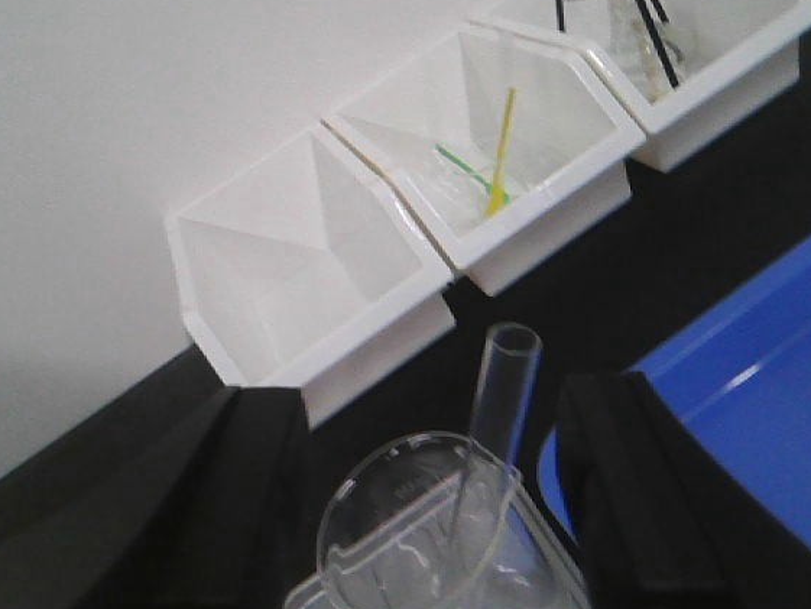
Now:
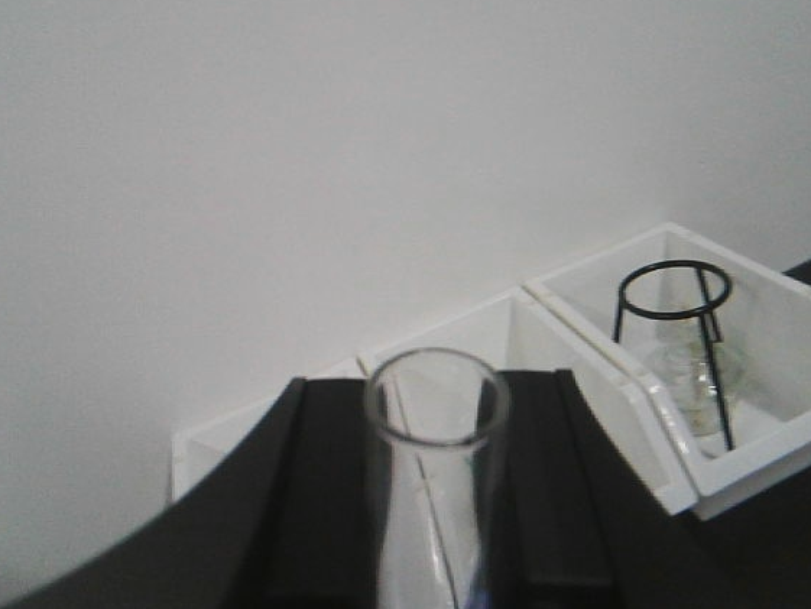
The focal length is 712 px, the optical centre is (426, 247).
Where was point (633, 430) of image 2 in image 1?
[579, 94]
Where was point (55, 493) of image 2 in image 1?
[71, 288]
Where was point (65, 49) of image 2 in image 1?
out of view
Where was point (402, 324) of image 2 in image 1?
[357, 80]
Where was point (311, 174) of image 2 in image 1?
out of view
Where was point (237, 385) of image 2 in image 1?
[212, 162]
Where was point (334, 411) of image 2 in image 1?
on the gripper
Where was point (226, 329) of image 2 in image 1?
[185, 105]
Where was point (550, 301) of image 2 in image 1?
[494, 23]
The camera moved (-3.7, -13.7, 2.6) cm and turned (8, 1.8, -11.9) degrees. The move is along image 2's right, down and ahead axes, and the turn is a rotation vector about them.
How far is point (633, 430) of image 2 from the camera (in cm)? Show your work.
Same point in image 1: (579, 94)
Lens distortion: small
Corrected for the turn = (579, 94) rotated by (-8, -1.8, 11.9) degrees = (571, 227)
Shift in y = 227 - 430 = -203 px
Pixels from centre = 227 - 247 = -20 px
Depth = (focal length * move down - pixels from centre * move ahead) / shift = (712 * (-13.7) - (-20) * 2.6) / (-203) = (-9754.4 - (-52)) / (-203) = -9702.4 / (-203) = 47.8 cm
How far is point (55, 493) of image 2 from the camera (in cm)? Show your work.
Same point in image 1: (71, 288)
Lens distortion: small
Corrected for the turn = (71, 288) rotated by (-8, -1.8, 11.9) degrees = (27, 311)
Shift in y = 311 - 493 = -182 px
Pixels from centre = 311 - 247 = 64 px
Depth = (focal length * move down - pixels from centre * move ahead) / shift = (712 * (-13.7) - 64 * 2.6) / (-182) = (-9754.4 - 166.4) / (-182) = -9920.8 / (-182) = 54.5 cm
